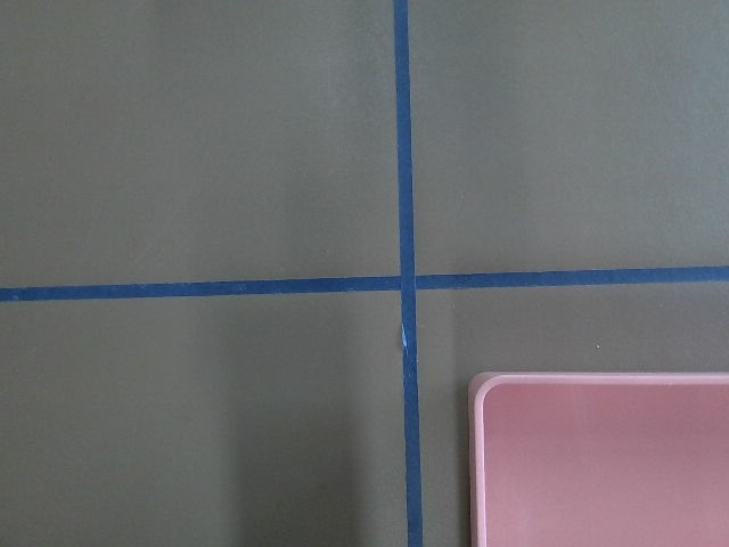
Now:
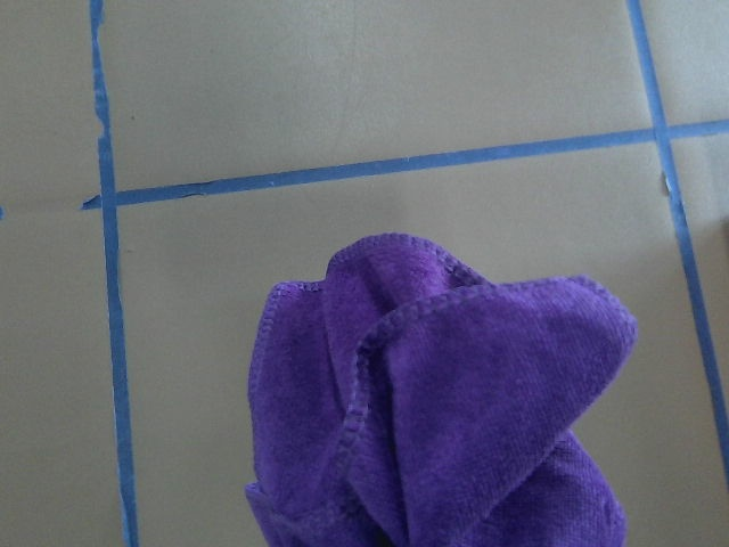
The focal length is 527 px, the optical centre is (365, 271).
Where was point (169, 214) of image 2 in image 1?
out of view
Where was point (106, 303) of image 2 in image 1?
out of view
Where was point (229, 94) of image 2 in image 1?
out of view
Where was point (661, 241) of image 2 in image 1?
[385, 397]
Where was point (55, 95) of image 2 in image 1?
out of view
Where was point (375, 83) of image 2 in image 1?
[124, 206]
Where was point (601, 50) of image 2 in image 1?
[359, 187]
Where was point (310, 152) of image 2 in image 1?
[53, 270]
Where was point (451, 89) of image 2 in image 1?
[197, 217]
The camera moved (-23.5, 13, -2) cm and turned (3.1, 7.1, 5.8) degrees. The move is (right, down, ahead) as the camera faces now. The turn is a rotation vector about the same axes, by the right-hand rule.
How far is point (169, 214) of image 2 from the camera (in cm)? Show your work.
In image 1: out of view, so can't triangulate
Depth by eye ≈ 36.4 cm
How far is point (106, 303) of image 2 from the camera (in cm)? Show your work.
In image 1: out of view, so can't triangulate
Depth by eye ≈ 35.5 cm
